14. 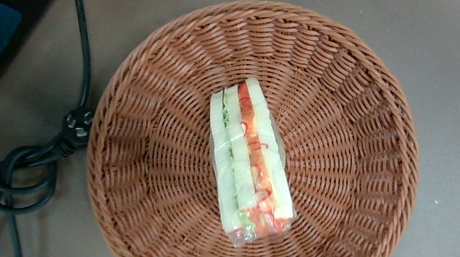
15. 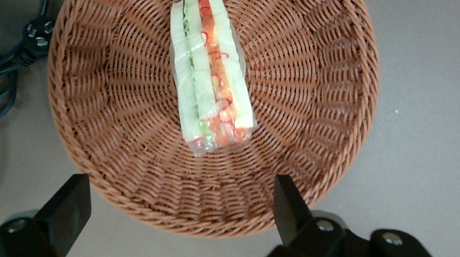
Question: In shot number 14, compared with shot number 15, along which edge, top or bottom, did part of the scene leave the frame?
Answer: Bottom.

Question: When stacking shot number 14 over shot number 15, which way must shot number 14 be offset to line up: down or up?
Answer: Up.

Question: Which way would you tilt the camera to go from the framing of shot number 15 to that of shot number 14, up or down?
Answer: Up.

